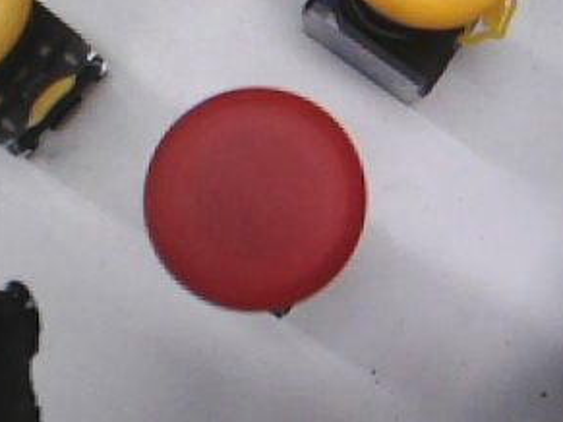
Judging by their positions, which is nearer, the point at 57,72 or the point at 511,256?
the point at 57,72

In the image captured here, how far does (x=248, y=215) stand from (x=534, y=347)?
10.6cm

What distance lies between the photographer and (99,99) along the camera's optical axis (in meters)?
0.242

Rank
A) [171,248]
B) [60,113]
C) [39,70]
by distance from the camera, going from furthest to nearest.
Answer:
[60,113] → [39,70] → [171,248]

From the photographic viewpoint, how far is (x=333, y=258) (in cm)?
16.5

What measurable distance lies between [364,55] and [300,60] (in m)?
0.024

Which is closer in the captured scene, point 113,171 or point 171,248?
point 171,248

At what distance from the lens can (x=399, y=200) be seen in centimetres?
24.1

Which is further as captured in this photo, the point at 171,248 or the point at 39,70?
the point at 39,70

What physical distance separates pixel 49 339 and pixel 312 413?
131mm

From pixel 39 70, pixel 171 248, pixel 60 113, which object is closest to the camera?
pixel 171 248

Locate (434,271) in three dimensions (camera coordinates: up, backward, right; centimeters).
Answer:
(-1.5, -23.9, 3.8)

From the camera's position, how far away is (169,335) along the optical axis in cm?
23.7

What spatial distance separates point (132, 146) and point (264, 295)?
0.089m

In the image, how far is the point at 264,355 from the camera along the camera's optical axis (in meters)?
0.237

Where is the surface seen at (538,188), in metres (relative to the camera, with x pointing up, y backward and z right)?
(0.006, -0.242, 0.066)

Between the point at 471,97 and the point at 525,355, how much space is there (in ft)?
0.219

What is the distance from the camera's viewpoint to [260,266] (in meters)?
0.164

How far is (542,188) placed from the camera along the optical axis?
0.793 ft

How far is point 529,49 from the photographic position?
0.803ft

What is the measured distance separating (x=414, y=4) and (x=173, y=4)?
9.2cm

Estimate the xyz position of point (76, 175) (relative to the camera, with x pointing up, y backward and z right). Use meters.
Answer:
(0.009, -0.240, -0.050)

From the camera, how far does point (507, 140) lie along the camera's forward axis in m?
0.242
